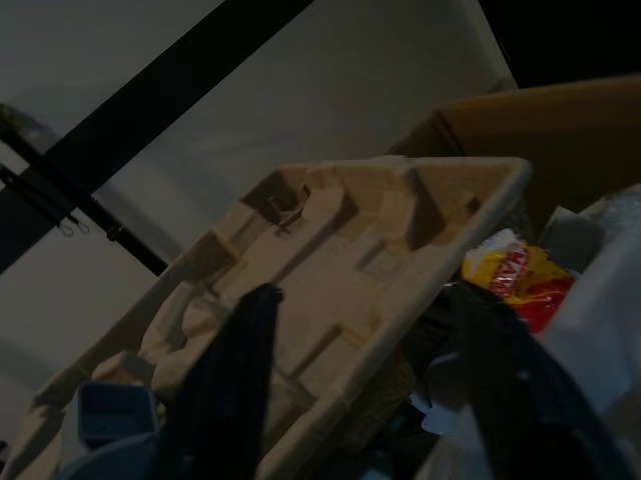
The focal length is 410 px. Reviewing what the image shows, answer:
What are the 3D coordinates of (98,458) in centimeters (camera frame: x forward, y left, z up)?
(18.4, 10.4, -10.1)

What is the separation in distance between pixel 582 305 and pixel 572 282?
0.105 feet

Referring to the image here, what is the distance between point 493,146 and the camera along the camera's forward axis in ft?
1.242

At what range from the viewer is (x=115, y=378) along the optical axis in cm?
29.3

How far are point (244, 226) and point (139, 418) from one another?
0.203 metres

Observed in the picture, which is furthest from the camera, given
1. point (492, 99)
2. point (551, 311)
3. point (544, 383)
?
point (492, 99)

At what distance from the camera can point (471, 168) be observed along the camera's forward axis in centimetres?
22.5

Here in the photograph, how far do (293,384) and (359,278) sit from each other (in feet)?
0.267

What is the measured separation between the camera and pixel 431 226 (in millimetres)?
271

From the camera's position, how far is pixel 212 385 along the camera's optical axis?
72mm

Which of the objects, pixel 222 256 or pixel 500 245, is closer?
pixel 500 245

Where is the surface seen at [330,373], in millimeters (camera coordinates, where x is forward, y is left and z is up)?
(224, -3, -74)

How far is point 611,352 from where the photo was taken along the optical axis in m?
0.132

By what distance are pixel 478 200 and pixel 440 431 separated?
0.421ft

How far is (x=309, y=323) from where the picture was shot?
25.9 centimetres

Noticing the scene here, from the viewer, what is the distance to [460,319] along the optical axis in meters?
0.106

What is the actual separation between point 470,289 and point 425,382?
4.48 inches

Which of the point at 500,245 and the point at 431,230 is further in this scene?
the point at 431,230

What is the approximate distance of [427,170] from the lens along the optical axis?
256 millimetres

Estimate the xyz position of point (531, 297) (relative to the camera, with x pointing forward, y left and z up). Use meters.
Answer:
(0.158, -0.081, -0.023)

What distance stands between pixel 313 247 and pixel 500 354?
265 millimetres

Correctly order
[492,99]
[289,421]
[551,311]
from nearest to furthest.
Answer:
[551,311] → [289,421] → [492,99]

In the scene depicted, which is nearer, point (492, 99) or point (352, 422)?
point (352, 422)
